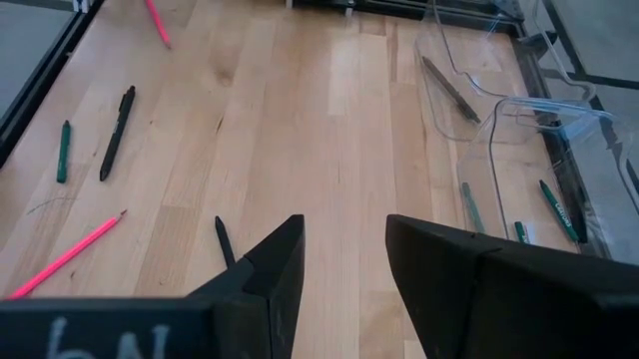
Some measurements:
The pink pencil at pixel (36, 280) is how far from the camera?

32.0 centimetres.

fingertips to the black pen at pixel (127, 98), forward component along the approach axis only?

34.9 centimetres.

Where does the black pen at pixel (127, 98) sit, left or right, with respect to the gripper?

Left.

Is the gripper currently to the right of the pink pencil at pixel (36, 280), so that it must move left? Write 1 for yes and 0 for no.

1

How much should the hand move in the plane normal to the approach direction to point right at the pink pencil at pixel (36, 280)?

Left by 29.4 centimetres, down by 15.2 centimetres.

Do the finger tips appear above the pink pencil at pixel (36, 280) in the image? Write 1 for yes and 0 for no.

1.

